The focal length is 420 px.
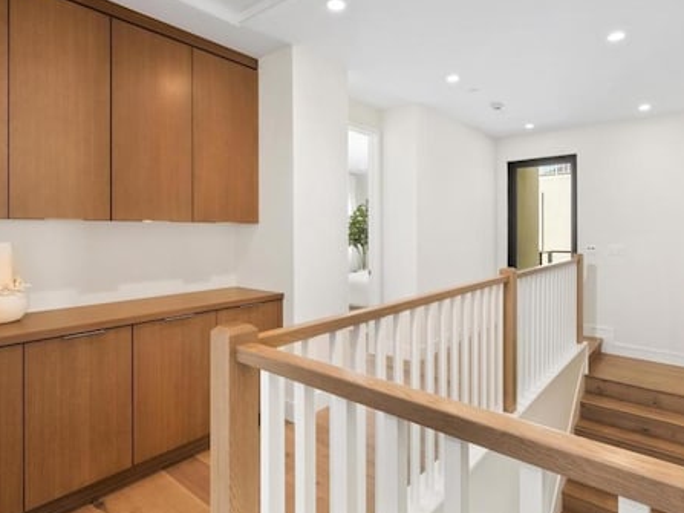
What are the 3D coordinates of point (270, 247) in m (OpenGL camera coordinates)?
(-0.50, 0.07, -3.01)

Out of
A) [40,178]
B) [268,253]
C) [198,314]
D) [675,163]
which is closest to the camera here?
[40,178]

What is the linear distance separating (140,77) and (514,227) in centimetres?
464

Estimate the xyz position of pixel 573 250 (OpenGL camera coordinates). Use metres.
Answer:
(2.83, 0.08, -5.04)

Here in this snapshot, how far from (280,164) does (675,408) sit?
3.89 meters

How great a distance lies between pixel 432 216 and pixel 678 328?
278 centimetres

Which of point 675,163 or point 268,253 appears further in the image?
point 675,163

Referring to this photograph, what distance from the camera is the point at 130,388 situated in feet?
7.35

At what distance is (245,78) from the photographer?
2952 mm

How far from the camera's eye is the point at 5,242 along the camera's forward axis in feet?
7.33

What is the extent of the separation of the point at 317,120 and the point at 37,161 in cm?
164

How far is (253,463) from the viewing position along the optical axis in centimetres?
115

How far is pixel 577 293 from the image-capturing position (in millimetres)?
4231

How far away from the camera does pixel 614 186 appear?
4.63 m

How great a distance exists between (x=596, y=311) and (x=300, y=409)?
4.79 meters

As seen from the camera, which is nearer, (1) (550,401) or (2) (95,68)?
(2) (95,68)

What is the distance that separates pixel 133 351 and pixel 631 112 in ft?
16.3

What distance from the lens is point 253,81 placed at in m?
3.00

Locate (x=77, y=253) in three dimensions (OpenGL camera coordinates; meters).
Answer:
(-1.52, 0.02, -2.53)

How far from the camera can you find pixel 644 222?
4439mm

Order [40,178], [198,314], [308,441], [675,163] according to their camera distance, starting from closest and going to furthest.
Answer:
[308,441], [40,178], [198,314], [675,163]

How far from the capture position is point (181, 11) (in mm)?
2372

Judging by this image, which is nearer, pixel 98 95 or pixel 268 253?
pixel 98 95
